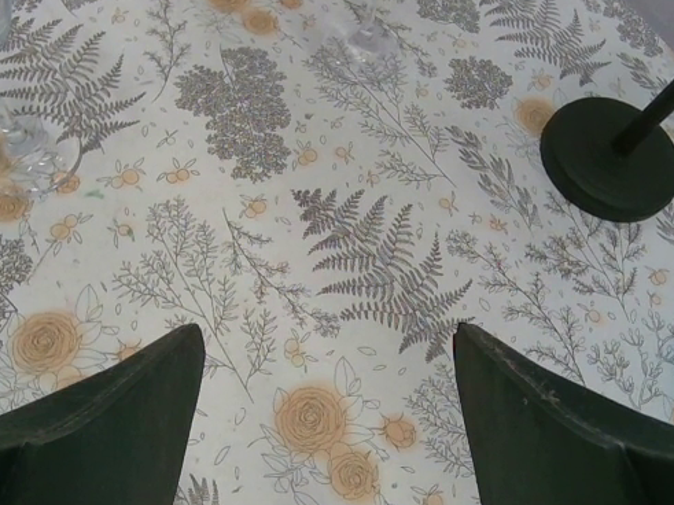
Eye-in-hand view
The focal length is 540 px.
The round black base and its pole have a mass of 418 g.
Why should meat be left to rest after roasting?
Resting helps the meat hold on to its juices when it is cut.
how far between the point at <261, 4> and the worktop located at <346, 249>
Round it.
10 inches
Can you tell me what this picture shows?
It shows a surface covered in a fern and flower pattern, with clear glassware and a round black base near the edges and two dark gripper fingers at the bottom.
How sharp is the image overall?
Slightly soft and grainy
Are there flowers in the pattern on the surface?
Yes, orange ones
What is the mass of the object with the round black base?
418 g
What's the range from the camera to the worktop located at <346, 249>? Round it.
15 inches
